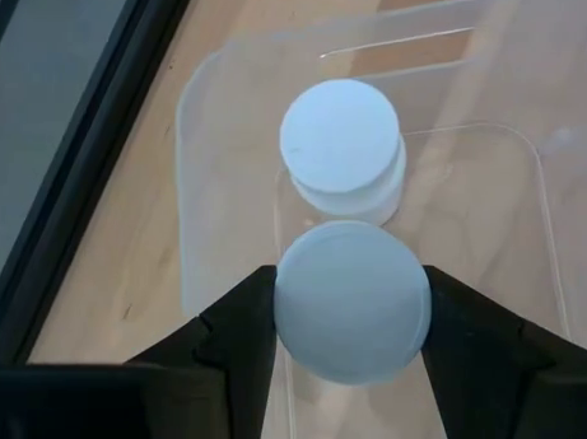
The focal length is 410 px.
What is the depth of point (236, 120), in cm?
21.3
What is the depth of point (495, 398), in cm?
6.6
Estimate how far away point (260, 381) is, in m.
0.085
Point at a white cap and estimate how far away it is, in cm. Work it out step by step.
Pixel: (352, 288)
Opposite edges: (352, 222), (352, 383)
Size in pixels = 383 - 222 = 161 px
Real size ≈ 3.9 cm
Depth = focal length × real size / size in pixels = 410 × 3.9 / 161 = 9.9 cm
